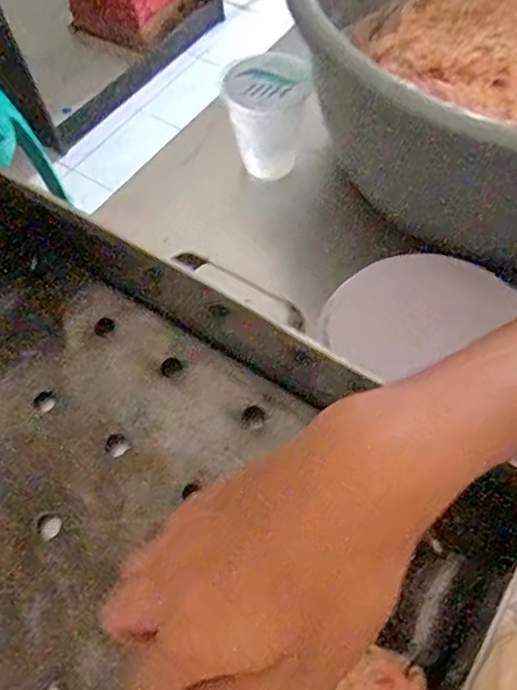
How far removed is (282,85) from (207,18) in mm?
1906

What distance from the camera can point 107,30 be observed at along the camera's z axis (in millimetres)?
2165

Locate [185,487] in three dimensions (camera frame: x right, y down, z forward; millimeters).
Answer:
(-46, 90, 353)

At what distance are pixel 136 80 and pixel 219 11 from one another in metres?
0.39

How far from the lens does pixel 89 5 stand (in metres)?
2.13

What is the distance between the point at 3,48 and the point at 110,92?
26.12 inches

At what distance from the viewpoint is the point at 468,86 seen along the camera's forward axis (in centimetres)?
41.7

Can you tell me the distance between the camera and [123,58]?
2.25m

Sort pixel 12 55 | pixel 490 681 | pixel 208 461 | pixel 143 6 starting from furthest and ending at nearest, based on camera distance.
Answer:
1. pixel 143 6
2. pixel 12 55
3. pixel 208 461
4. pixel 490 681

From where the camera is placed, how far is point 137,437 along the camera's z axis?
376 millimetres

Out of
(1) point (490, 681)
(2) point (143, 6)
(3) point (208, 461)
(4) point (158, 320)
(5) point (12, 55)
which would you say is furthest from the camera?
(2) point (143, 6)

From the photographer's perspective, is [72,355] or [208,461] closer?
[208,461]

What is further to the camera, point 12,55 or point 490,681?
point 12,55

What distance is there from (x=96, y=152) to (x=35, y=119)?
53.3 centimetres

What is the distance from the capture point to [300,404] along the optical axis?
369 millimetres

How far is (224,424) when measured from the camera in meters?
0.37

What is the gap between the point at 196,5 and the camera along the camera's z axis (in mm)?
2036

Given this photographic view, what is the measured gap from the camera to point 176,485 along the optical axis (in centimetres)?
35.4

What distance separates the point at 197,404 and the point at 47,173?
4.566 ft

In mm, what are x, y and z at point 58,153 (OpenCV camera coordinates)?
(-650, -621, 1824)

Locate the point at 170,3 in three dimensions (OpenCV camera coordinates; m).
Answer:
(-0.319, -1.239, 2.042)

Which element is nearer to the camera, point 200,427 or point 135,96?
point 200,427

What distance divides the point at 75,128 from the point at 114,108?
17.1cm
